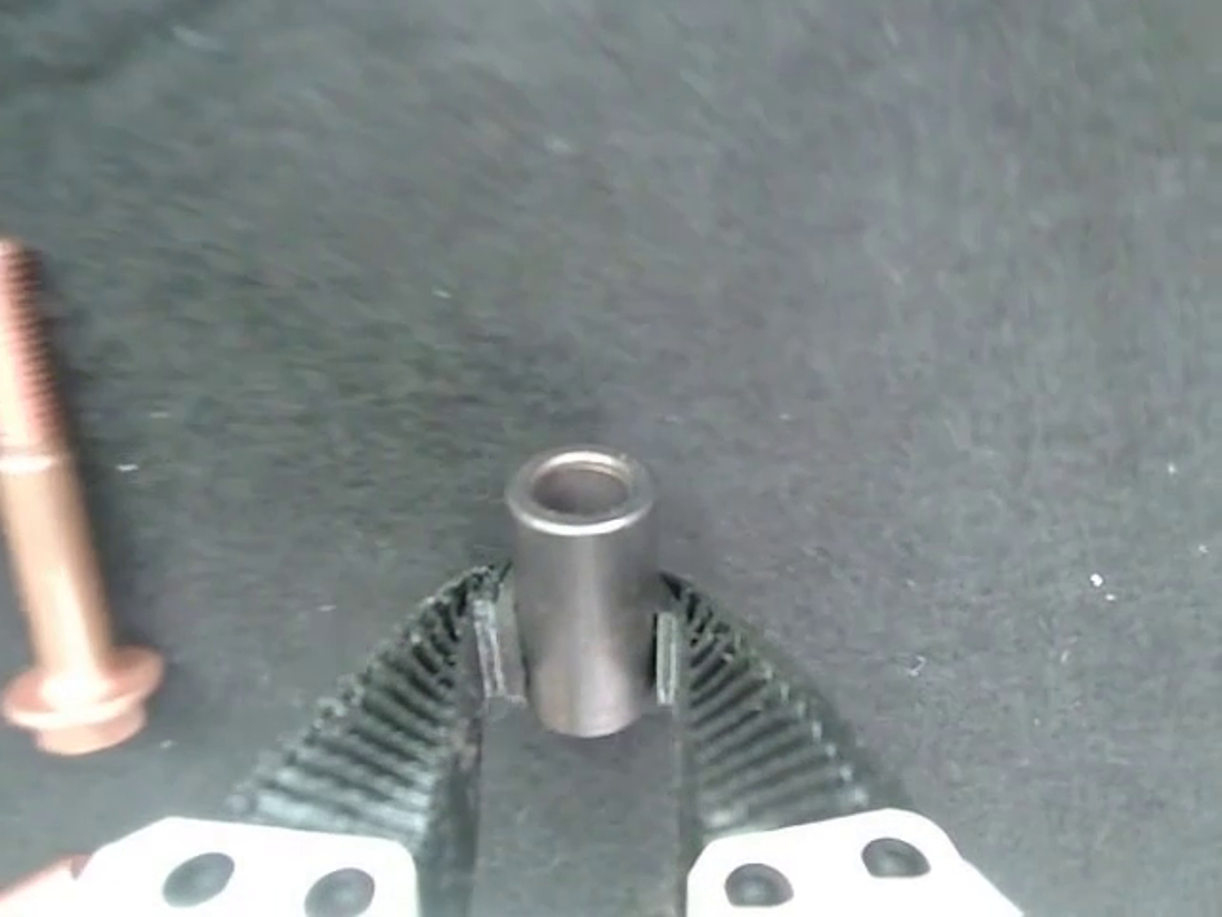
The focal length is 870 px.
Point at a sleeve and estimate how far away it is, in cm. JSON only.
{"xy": [577, 553], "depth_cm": 10.4}
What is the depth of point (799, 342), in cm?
12.4
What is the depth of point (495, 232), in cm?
11.9
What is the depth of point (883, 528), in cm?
13.5
